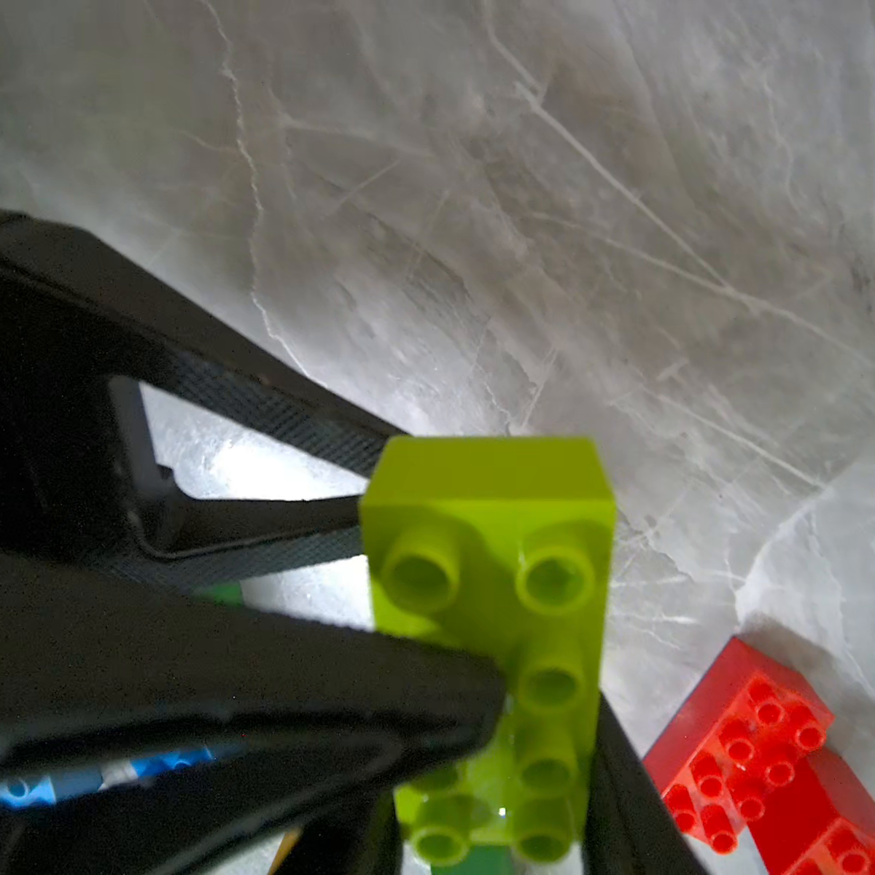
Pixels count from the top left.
- Measure the gap from the fingertips to the lime long brick at pixel (x=486, y=515).
- 5.3 centimeters
